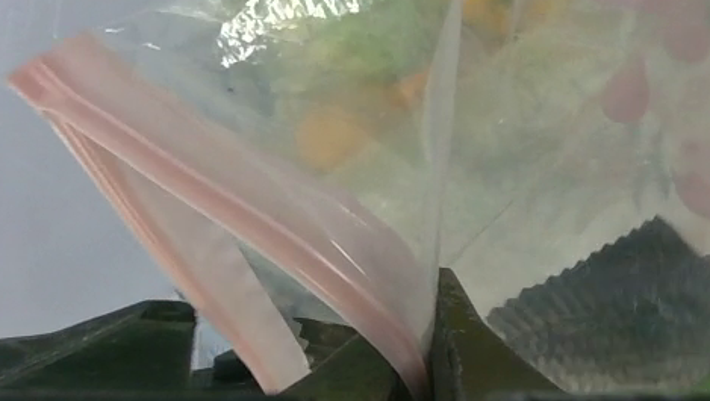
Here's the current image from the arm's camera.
[request] how much behind the spot at 326,373 is the spot at 64,194
Use cm. Reply in plain English.
[reply] The spot at 64,194 sits 63.8 cm further back.
[request] how much behind the spot at 374,315 is the spot at 87,220
Use cm. Reply in plain English.
[reply] The spot at 87,220 sits 64.2 cm further back.
[request] If I'm looking through this camera, how far away is the spot at 37,218? Use cm. Reply in plain English.
[reply] 71.6 cm from the camera.
[request] Measure the straight-line distance from the spot at 5,47 to the spot at 87,220. Use cm. Reply in plain English.
[reply] 19.4 cm
[request] the depth at the spot at 5,47? Use cm. Reply in plain English.
[reply] Looks like 65.4 cm.
[request] What is the distance between the camera and the spot at 70,230? Use cm. Reply in plain English.
[reply] Approximately 74.0 cm.
